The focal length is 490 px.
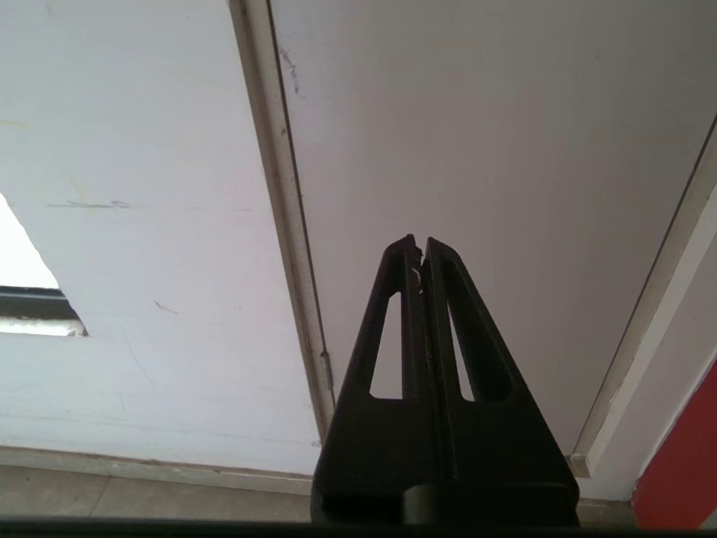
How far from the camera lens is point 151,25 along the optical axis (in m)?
0.524

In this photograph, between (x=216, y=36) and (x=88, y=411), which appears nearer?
(x=216, y=36)

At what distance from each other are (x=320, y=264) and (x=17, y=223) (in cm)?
50.1

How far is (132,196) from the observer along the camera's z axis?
673mm

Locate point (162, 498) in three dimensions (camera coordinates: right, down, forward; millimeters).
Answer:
(-465, 546, 1158)

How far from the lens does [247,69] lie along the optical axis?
539mm

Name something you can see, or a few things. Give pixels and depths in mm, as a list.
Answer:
- floor (85, 493): 1179 mm
- white panel (495, 150): 561 mm

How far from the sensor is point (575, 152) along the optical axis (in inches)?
21.43

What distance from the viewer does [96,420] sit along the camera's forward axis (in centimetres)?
108.0

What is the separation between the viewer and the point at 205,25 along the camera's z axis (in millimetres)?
515

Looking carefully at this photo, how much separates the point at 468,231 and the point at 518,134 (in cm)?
14.1

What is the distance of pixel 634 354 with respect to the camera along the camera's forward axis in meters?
0.694

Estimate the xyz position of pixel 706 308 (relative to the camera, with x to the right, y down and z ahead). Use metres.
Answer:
(0.439, 0.050, 0.593)

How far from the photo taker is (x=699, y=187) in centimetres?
53.9

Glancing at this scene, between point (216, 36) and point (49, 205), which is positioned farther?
point (49, 205)

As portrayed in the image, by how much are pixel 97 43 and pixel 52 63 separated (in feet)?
0.225

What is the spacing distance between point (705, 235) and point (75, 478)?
1399 millimetres

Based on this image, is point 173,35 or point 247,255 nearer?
point 173,35
